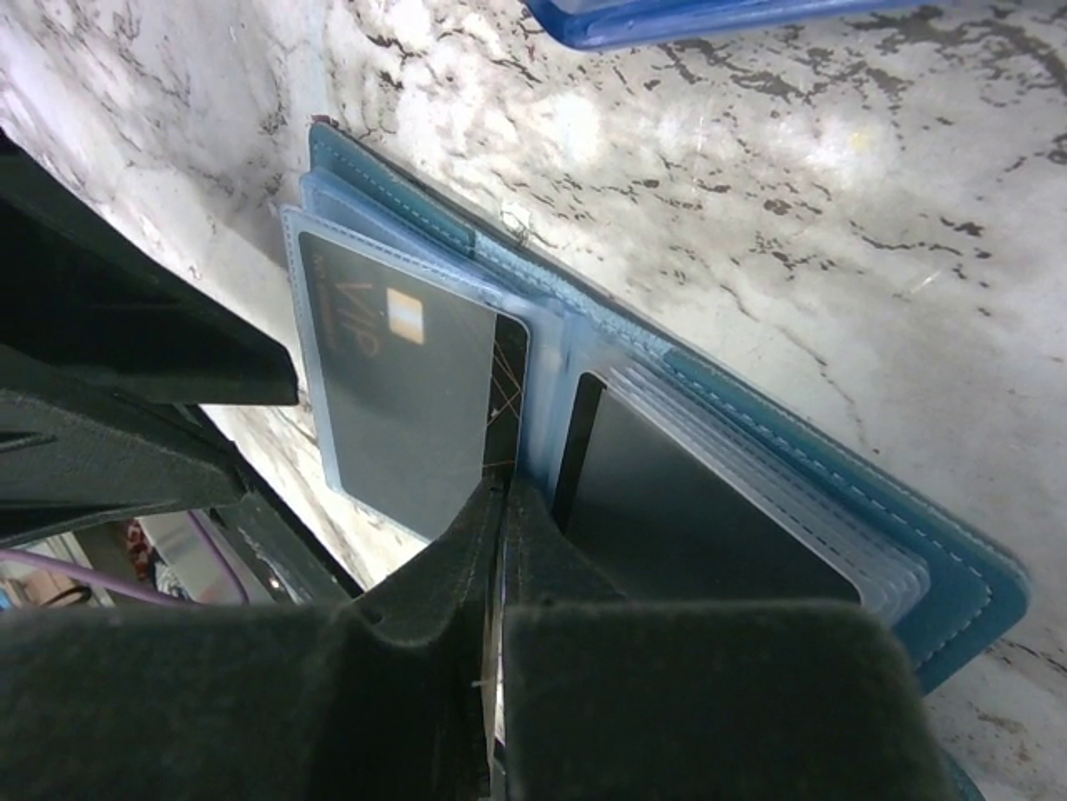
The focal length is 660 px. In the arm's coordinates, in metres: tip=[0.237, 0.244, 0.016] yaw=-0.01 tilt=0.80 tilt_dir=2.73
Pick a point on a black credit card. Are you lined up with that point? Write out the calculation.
Black credit card: at (424, 366)
Going straight down, the gripper lands at: (532, 477)
Gap right in the picture: about -0.017 m
Gap up in the picture: about 0.029 m
Picture right, in the arm's axes = (cos(yaw), sin(yaw)) = (cos(-0.01), sin(-0.01)) = (1.000, -0.010)
Picture up, in the arm's axes = (-sin(yaw), cos(yaw)) = (0.010, 1.000)
Move = gap right * picture right + gap up * picture up = -0.017 * (1.000, -0.010) + 0.029 * (0.010, 1.000) = (-0.017, 0.029) m
Target = tip + move = (0.237, 0.244) + (-0.017, 0.029) = (0.220, 0.273) m
Distance to move = sqrt((-0.017)^2 + 0.029^2) = 0.034 m
Lined up (within 0.02 m)? 0.034 >= 0.02, so no
